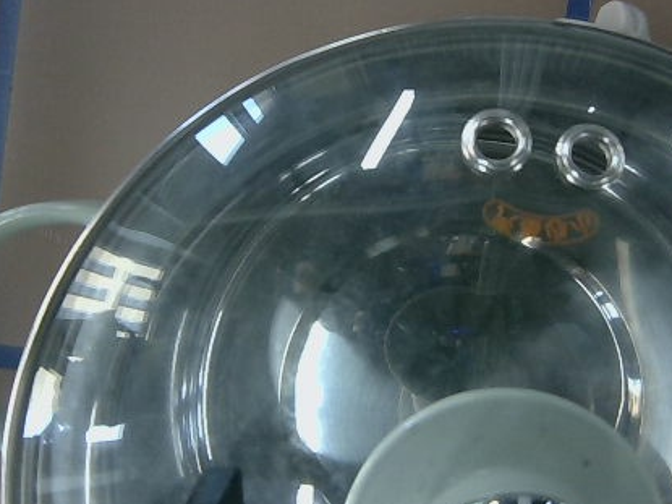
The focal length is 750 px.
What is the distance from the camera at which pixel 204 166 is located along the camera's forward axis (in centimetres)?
19.7

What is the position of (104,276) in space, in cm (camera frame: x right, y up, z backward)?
(-5.9, -0.6, -20.1)

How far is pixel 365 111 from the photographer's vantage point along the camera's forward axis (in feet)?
0.651

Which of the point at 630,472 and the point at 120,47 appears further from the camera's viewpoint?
the point at 120,47

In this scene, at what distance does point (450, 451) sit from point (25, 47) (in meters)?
0.264

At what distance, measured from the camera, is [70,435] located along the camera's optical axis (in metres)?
0.210

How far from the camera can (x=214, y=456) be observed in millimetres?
253

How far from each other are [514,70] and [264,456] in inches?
6.08

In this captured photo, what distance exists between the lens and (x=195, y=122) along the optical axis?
0.187 metres

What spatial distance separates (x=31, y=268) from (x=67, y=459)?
0.477 feet

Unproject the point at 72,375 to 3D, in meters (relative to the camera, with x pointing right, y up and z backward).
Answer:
(-0.068, -0.032, -0.206)

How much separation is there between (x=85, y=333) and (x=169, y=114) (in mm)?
144

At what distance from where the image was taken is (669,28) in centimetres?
29.9

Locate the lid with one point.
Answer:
[425, 237]

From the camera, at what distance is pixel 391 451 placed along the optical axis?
16.2 centimetres

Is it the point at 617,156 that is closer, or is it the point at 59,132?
the point at 617,156

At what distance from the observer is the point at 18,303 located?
0.337 meters

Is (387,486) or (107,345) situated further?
(107,345)
